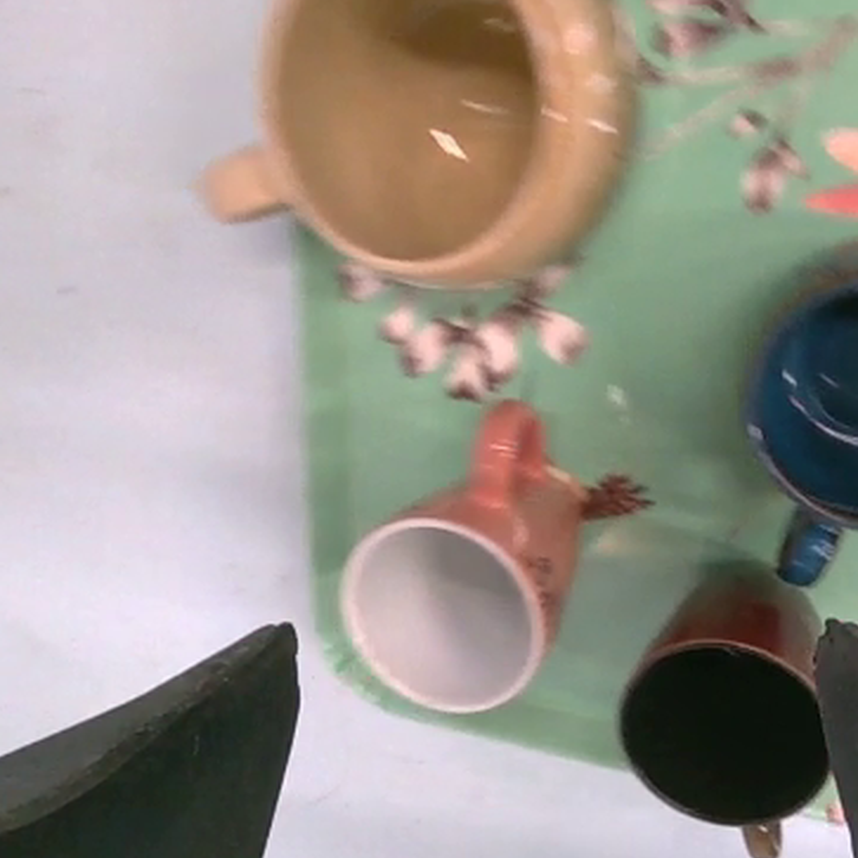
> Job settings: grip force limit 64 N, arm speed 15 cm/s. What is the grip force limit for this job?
The grip force limit is 64 N.
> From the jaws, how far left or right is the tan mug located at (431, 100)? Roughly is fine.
4 cm left
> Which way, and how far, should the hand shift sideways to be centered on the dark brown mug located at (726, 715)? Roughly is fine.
6 cm right
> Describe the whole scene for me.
Four mugs in different colours are on or over a green tray with a printed floral pattern, which rests on a pale surface. The mugs are tan, salmon with a white inside, blue, and reddish brown with a dark inside. Two dark gripper fingers show at the lower edges of the view.
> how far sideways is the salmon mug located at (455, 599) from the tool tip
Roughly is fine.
4 cm left
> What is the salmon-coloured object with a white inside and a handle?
A mug.
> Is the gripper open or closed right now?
It is open.
